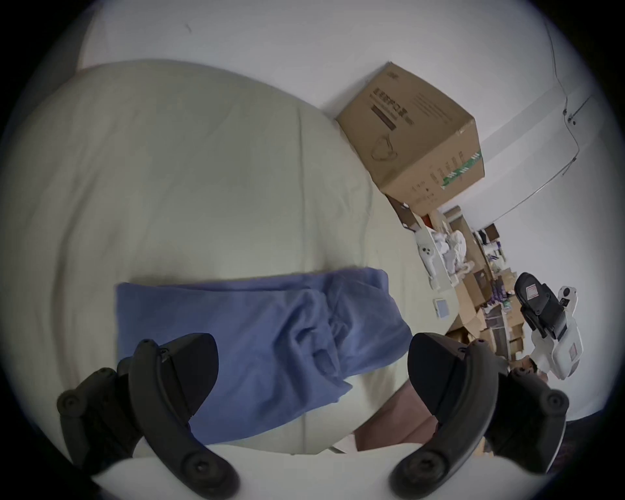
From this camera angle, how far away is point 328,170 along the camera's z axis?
489mm

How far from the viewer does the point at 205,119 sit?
0.29 meters

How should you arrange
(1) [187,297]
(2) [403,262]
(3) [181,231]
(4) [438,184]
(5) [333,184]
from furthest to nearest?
(4) [438,184] > (2) [403,262] > (5) [333,184] > (3) [181,231] > (1) [187,297]

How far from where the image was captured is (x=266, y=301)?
8.74 inches

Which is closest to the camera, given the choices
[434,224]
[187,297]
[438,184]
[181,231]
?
[187,297]

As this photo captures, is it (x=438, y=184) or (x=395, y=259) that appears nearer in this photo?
(x=395, y=259)

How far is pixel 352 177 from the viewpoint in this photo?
56.8 centimetres

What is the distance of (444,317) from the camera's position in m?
0.56

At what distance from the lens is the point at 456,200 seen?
2.03 m

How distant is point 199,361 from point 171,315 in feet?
0.42

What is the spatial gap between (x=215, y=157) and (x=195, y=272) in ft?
0.70

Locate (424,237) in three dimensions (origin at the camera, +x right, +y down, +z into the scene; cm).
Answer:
(46.8, -5.5, 68.7)

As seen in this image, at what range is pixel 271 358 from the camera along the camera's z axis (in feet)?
0.63

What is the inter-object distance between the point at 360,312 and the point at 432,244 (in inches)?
23.00

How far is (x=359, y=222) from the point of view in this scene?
455 millimetres

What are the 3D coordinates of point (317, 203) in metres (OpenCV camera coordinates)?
(0.009, -0.100, 0.380)

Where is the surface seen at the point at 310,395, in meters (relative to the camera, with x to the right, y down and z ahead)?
(-0.003, 0.174, 0.179)

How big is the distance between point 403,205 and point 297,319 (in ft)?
2.67

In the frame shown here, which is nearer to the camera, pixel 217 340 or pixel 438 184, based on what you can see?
pixel 217 340

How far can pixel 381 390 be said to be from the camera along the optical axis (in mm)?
266

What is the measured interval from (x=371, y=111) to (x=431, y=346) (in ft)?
3.31

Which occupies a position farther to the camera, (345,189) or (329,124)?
(329,124)

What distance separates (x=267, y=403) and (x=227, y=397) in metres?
0.05
